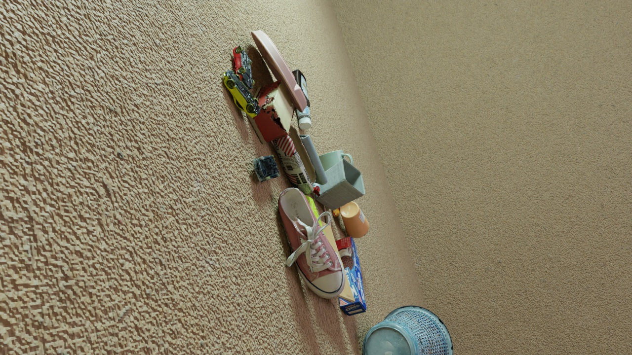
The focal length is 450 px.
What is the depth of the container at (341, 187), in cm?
125.7
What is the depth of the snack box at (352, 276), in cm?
120.7
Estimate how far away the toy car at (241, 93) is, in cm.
90.5
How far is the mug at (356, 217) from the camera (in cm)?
140.6
